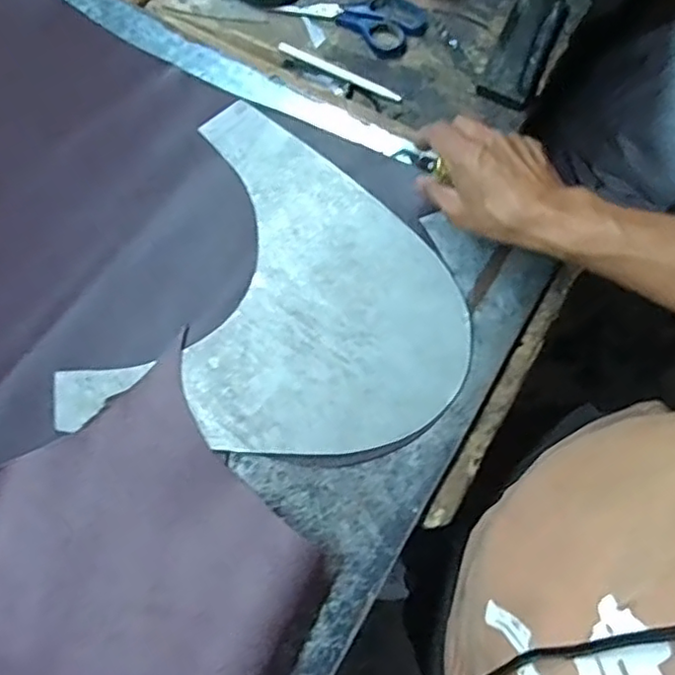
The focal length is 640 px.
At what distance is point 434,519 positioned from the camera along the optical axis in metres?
0.525

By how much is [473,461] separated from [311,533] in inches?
5.68

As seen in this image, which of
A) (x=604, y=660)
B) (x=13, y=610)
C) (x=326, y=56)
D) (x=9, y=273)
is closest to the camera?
(x=604, y=660)

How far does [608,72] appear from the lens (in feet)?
3.902

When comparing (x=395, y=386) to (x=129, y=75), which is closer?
(x=395, y=386)

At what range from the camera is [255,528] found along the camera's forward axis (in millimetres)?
498

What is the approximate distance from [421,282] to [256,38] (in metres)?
0.342

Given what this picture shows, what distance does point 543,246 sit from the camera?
0.470 metres

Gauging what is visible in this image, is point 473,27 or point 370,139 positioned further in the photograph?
point 473,27

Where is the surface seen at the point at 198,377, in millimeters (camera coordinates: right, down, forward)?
(-118, 34, 549)

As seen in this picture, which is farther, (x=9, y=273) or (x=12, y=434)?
(x=9, y=273)

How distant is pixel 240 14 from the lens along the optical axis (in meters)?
0.694

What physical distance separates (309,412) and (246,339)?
84 mm

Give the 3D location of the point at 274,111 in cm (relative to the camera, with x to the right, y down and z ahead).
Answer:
(-6.2, -22.4, 62.8)

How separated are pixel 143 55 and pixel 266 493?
45.7 centimetres

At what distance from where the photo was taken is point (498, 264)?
569 mm

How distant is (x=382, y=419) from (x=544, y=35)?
0.451 meters

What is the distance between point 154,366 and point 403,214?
0.261 m

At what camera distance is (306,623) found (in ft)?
1.675

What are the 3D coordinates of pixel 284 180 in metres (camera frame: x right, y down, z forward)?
(-0.050, -0.149, 0.603)

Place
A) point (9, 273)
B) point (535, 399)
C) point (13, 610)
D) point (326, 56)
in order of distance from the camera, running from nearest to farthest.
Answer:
point (13, 610) → point (9, 273) → point (326, 56) → point (535, 399)

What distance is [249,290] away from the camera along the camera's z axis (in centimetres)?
57.5

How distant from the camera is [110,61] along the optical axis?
2.126 ft
